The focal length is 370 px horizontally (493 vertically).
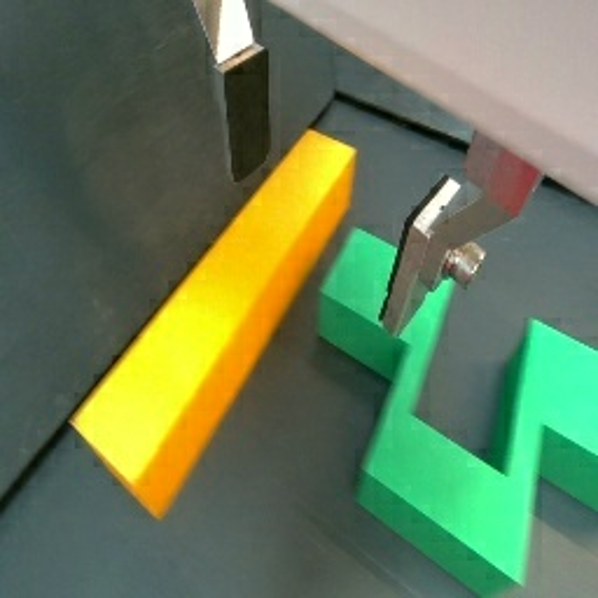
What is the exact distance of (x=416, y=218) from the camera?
111mm

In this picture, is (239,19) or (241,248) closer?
(239,19)

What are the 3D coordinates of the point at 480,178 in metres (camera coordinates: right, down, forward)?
(0.050, -0.024, 0.096)

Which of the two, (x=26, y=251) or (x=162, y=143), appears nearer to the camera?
(x=26, y=251)

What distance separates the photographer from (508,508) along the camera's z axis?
141 mm

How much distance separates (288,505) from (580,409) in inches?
5.34

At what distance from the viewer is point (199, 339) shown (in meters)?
0.171

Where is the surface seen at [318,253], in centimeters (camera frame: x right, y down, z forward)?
(1.8, -2.4, 24.9)

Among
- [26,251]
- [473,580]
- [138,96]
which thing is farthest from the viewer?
[138,96]

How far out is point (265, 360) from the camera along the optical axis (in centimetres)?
20.9

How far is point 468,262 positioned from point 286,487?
0.114 meters

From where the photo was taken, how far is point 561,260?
0.817 feet

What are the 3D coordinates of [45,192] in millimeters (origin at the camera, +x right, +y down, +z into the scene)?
(-125, -42, 184)

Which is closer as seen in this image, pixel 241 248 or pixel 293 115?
pixel 241 248

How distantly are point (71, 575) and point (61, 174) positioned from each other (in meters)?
0.145

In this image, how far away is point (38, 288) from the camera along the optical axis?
0.179 meters

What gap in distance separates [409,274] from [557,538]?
12.7cm

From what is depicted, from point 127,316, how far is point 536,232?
0.279 m

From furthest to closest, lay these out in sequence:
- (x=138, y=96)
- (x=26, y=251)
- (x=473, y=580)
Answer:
(x=138, y=96)
(x=26, y=251)
(x=473, y=580)

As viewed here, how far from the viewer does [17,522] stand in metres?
0.167

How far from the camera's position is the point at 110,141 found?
0.680ft

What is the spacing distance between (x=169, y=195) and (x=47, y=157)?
64mm

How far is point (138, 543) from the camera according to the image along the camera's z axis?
0.533ft
